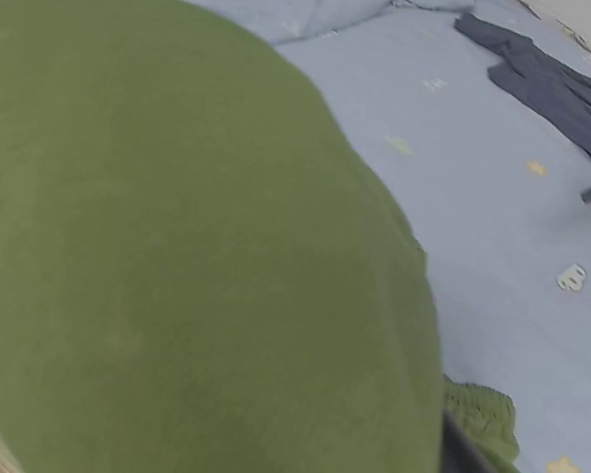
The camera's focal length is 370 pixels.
- I'd like the distance from the camera to the spot at pixel (518, 109).
- 57.5 cm
- Which is nearer in depth, the spot at pixel (411, 15) or the spot at pixel (589, 171)?
- The spot at pixel (589, 171)
- Distance from camera: which is greater, the spot at pixel (477, 194) or the spot at pixel (477, 46)?
- The spot at pixel (477, 46)
- Distance of the spot at pixel (455, 13) from the lens?
- 81.7 cm
